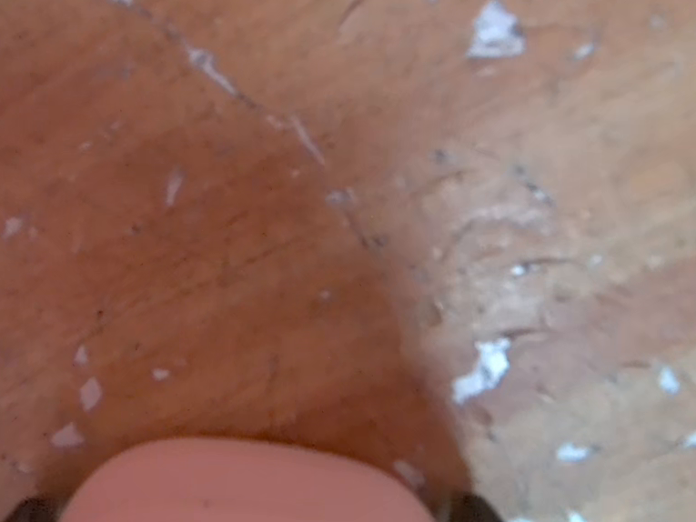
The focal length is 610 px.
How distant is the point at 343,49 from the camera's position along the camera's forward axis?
0.241ft

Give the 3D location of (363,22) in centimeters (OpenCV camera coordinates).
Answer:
(0.2, -2.7, 7.2)

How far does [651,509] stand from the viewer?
10.9 centimetres

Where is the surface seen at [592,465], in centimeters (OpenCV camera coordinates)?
(3.6, 2.8, 10.4)

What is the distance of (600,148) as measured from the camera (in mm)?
83

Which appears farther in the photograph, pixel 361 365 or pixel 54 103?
pixel 361 365

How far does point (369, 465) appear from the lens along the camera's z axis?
0.324ft

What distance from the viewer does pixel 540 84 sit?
79mm

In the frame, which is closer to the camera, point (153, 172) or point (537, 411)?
point (153, 172)

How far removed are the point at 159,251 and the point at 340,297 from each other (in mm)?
26

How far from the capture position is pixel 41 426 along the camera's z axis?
8.9 centimetres

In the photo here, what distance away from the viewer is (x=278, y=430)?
9.4cm

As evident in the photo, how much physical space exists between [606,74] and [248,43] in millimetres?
44

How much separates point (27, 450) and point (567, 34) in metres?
0.092

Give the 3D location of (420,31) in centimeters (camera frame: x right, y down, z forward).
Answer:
(0.8, -2.6, 7.4)

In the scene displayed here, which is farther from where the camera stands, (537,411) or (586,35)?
(537,411)

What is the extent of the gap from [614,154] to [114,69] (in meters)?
0.064

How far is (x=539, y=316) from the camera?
9.2 cm

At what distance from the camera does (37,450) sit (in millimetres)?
90

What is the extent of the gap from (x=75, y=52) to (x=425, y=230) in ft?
0.164

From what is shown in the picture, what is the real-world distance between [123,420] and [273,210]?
0.038 m
